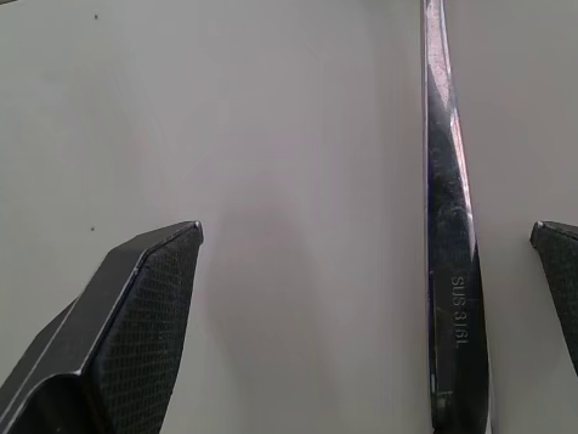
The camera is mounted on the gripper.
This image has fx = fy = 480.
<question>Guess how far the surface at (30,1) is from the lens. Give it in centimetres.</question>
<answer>Around 13.9 centimetres</answer>
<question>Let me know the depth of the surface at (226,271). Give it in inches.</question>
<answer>Around 4.4 inches</answer>
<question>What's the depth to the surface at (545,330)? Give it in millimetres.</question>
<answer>Around 97 millimetres</answer>
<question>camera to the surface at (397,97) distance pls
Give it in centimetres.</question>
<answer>Around 11.2 centimetres</answer>
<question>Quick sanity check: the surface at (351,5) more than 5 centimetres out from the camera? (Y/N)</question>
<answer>Y</answer>
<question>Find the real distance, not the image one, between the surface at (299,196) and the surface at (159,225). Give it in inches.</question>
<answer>Around 1.4 inches</answer>
